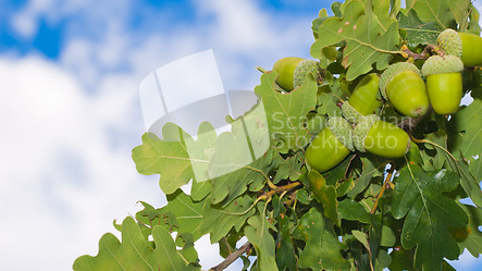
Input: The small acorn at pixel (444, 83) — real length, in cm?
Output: 2.7 cm
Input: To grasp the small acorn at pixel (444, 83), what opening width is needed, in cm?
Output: 1.6 cm
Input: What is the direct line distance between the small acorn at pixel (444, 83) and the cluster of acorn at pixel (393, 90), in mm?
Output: 23 mm
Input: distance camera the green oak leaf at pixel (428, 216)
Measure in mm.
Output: 359 mm
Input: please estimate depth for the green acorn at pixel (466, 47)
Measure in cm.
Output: 36.4 cm
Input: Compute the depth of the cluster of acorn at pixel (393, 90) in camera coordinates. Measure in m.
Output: 0.350 m
